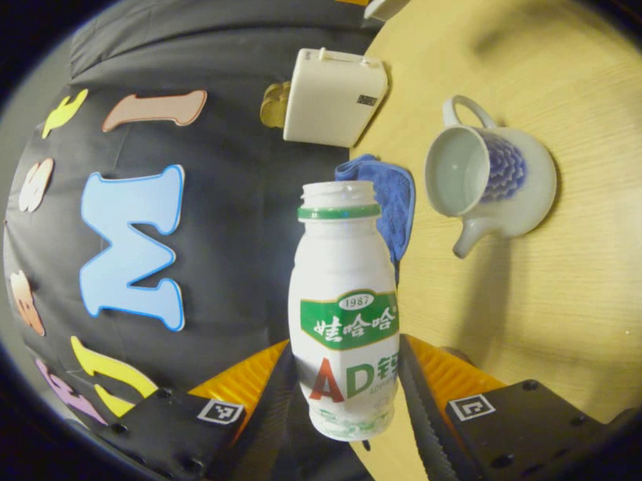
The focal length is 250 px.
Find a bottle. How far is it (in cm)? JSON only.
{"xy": [341, 301], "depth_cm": 9.7}
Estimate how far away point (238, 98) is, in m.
0.567
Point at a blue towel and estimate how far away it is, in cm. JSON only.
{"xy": [361, 170], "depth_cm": 43.9}
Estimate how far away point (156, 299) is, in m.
0.404
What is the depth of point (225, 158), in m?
0.521
